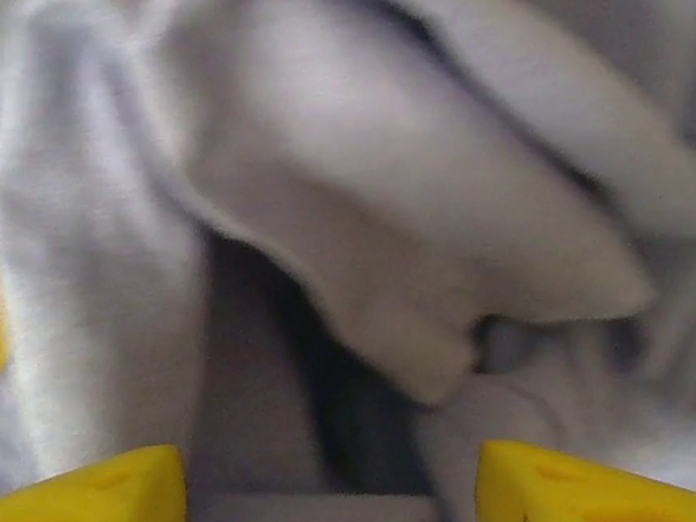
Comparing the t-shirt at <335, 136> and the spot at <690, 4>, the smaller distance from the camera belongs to the t-shirt at <335, 136>.
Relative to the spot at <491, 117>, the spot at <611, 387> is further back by 3.3 centimetres.
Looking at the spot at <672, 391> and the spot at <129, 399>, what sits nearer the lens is the spot at <129, 399>.
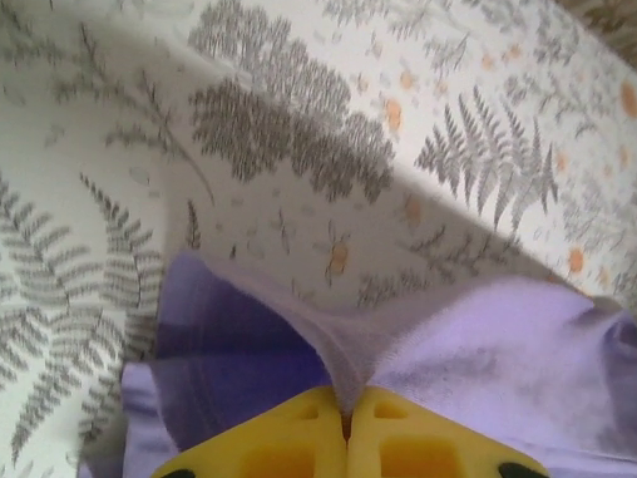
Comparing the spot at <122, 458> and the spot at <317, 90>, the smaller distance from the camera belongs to the spot at <122, 458>.
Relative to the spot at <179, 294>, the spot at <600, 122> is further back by 23.1 centimetres.
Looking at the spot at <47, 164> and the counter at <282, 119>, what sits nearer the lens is the spot at <47, 164>.
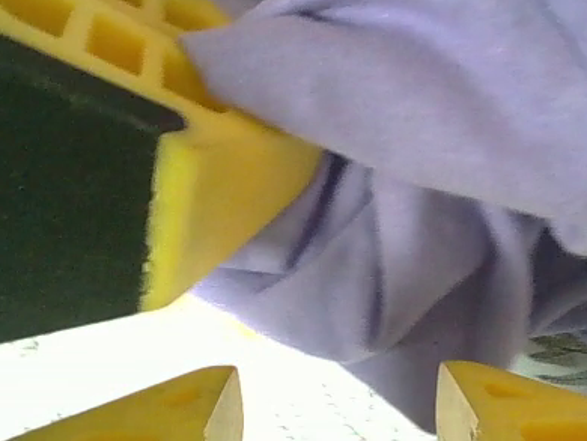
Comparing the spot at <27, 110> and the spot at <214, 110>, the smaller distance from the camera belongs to the spot at <27, 110>.
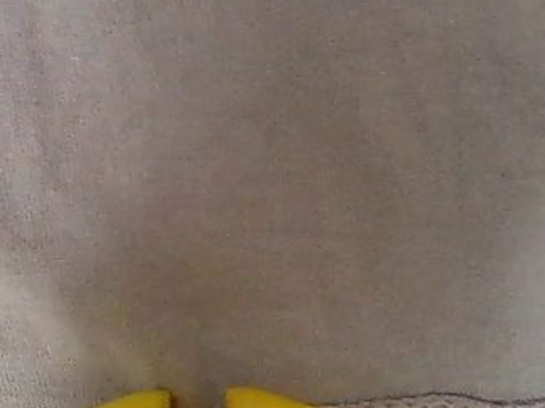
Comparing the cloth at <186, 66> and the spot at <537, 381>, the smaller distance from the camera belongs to the cloth at <186, 66>.
